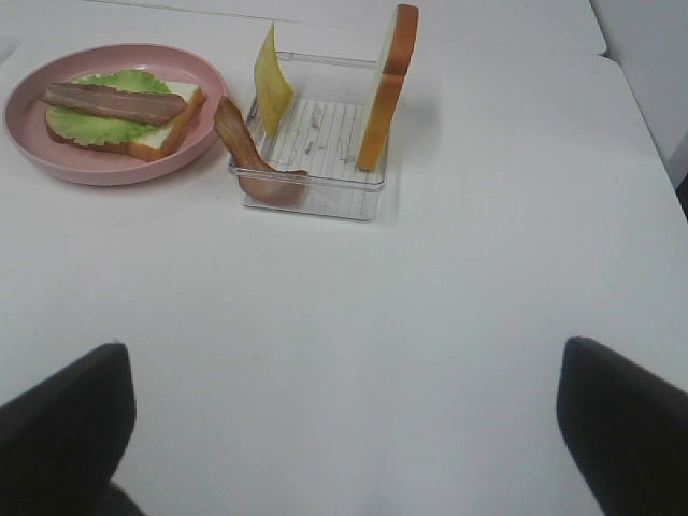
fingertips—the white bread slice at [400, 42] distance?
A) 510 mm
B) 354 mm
B)
